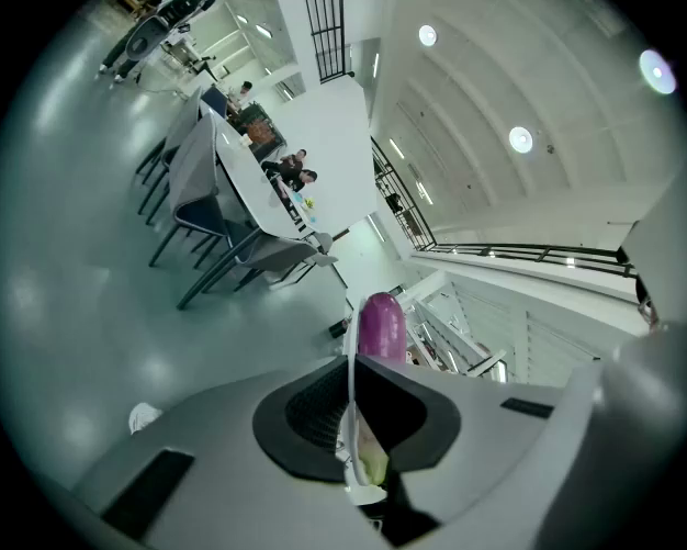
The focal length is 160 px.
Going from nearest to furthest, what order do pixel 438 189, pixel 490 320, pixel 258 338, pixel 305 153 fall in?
pixel 258 338, pixel 490 320, pixel 305 153, pixel 438 189

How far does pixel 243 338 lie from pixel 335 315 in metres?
2.81

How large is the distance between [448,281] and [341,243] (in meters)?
4.21

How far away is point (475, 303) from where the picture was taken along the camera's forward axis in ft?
9.11

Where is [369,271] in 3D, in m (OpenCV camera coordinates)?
(1.022, -0.132, 6.507)

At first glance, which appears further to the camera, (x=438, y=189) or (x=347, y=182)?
(x=438, y=189)

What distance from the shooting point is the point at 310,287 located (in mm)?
3347

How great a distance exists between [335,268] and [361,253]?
1193mm

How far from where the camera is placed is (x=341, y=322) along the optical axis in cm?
278.2

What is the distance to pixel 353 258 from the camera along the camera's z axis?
6.41 meters

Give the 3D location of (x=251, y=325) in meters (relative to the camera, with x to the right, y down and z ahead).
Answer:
(-0.798, 0.438, 1.310)

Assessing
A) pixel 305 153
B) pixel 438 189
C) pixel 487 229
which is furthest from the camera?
pixel 438 189

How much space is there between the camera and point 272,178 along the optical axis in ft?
7.45

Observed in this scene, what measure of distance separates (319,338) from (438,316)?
173.7cm

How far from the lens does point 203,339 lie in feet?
2.69

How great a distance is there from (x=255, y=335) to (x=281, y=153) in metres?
4.08

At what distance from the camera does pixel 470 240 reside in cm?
526.4

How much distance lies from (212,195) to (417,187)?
27.647 feet

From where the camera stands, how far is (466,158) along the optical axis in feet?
13.51

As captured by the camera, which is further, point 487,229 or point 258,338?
point 487,229

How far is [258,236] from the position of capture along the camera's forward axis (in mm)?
753

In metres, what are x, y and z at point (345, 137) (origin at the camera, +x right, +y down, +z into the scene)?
(0.020, -3.328, 3.345)
